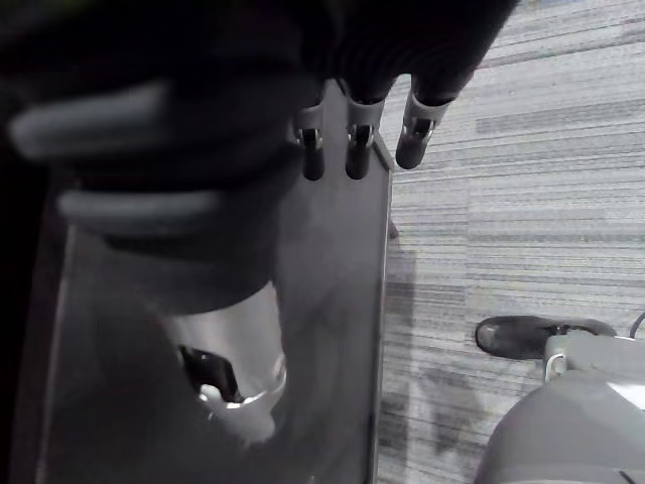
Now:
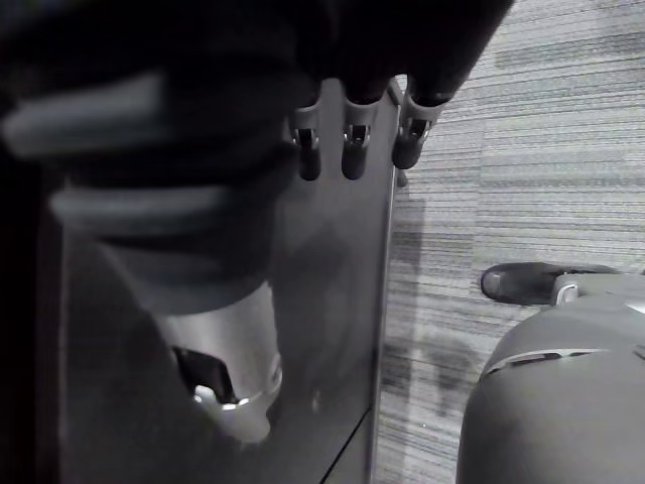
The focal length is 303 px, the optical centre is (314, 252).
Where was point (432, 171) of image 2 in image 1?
[422, 225]
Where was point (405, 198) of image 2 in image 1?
[396, 249]
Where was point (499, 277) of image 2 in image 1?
[493, 331]
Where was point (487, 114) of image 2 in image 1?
[471, 174]
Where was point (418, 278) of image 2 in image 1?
[412, 330]
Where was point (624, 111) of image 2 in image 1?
[599, 173]
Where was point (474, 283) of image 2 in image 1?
[468, 336]
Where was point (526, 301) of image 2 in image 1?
[521, 356]
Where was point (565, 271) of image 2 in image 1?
[558, 327]
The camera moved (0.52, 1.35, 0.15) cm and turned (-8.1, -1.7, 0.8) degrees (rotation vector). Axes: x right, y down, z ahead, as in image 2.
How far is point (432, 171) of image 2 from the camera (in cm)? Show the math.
Match in image 1: (422, 225)
Lens distortion: small
With the camera's turn undone = (422, 225) rotated by (8.1, 1.7, -0.8) degrees = (434, 179)
Shift in y = 179 - 171 = 8 px, too small to triangulate
Depth ≈ 59.4 cm
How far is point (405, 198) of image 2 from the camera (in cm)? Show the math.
Match in image 1: (396, 249)
Lens distortion: small
With the camera's turn undone = (396, 249) rotated by (8.1, 1.7, -0.8) degrees = (406, 204)
Shift in y = 204 - 198 = 6 px, too small to triangulate
Depth ≈ 61.6 cm
